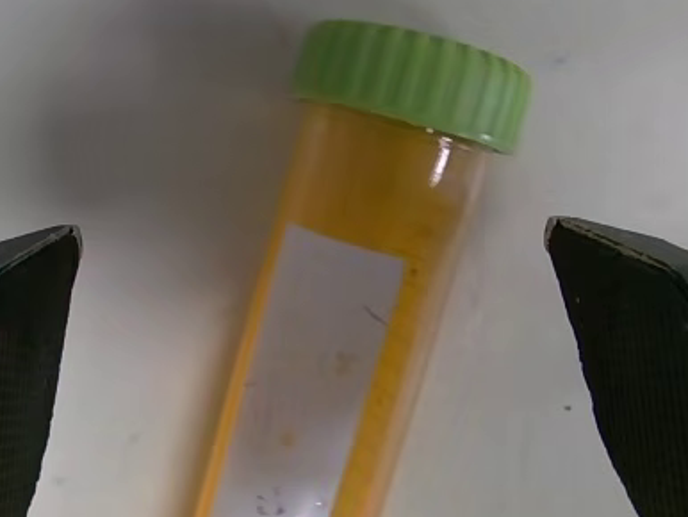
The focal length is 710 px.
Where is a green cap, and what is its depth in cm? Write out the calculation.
Position in the image: (412, 77)
Edge pixels: (303, 49), (525, 109)
Size in the image = √((525 - 303)² + (109 - 49)²) = 230 px
Real size ≈ 3.4 cm
Distance from the camera = focal length × real size / size in the image = 710 × 3.4 / 230 = 10.5 cm
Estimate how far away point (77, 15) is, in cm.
12.9
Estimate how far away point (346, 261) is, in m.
0.105
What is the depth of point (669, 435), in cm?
7.2
